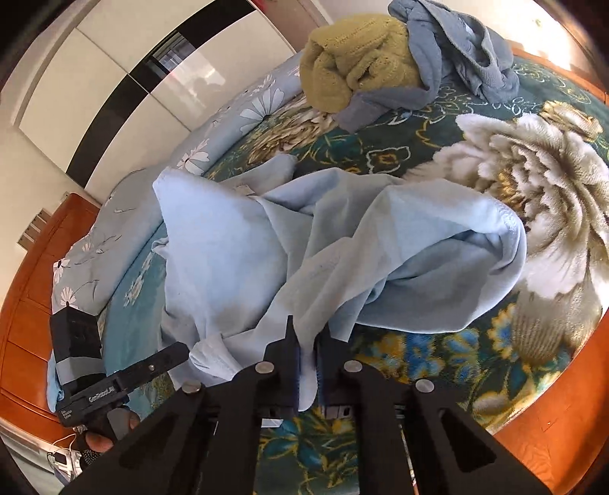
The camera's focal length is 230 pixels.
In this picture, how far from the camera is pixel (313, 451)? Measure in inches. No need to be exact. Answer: 5
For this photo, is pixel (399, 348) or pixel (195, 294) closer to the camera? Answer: pixel (399, 348)
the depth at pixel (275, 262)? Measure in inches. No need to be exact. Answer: 7
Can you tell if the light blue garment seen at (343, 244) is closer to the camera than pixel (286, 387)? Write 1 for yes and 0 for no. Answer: 0
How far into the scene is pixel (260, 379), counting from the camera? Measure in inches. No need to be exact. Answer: 3
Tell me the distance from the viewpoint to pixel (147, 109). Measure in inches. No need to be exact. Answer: 47
